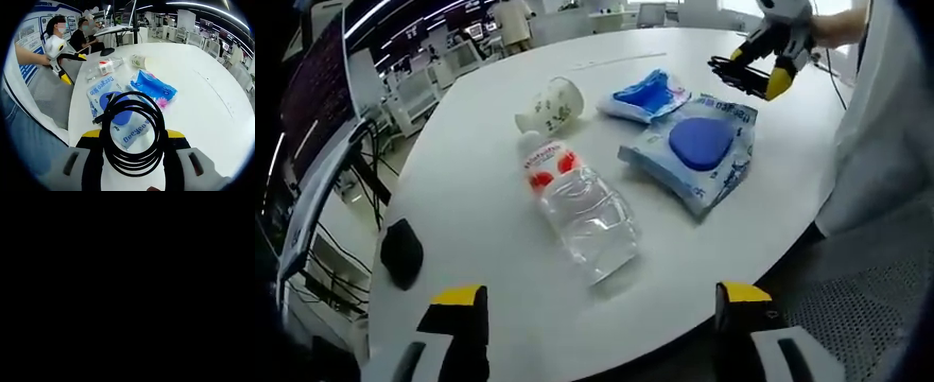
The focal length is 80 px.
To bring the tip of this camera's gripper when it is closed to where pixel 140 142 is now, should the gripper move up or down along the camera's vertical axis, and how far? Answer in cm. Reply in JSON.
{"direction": "down", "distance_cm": 5.1}

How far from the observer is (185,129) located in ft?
0.540

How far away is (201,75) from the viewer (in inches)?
11.86

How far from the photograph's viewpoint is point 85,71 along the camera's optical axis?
359 millimetres

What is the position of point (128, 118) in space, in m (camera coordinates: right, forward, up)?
(-0.006, 0.191, -0.060)

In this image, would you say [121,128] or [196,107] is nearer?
[121,128]

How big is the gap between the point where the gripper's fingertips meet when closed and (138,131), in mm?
39

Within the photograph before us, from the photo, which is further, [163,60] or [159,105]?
[163,60]

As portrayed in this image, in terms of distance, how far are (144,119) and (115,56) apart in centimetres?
38.0

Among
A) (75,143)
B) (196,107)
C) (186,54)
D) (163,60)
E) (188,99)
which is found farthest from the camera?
(186,54)

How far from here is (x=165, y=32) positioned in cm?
306.9

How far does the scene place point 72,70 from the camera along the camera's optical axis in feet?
1.129

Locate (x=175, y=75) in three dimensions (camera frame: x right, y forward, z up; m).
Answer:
(0.175, 0.300, 0.072)

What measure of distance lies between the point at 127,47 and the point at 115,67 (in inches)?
11.54

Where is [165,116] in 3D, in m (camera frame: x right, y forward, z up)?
(0.087, 0.196, -0.059)

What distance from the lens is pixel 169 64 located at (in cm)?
35.0

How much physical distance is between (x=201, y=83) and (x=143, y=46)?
1.465ft

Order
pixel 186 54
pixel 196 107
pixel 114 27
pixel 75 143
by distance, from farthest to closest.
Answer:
pixel 114 27 > pixel 186 54 > pixel 196 107 > pixel 75 143

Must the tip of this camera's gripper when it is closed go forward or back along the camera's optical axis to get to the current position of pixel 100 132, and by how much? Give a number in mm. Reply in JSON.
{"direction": "back", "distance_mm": 35}

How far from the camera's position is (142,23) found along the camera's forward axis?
12.027ft

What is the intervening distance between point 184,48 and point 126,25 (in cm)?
50.7

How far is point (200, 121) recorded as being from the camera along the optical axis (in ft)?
0.552

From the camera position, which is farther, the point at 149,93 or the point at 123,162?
the point at 149,93

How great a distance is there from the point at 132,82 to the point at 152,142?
16.8 centimetres

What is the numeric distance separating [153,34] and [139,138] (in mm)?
4883

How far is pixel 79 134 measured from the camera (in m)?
0.171

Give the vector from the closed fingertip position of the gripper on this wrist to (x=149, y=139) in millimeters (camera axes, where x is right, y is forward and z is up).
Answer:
(30, 36, -46)
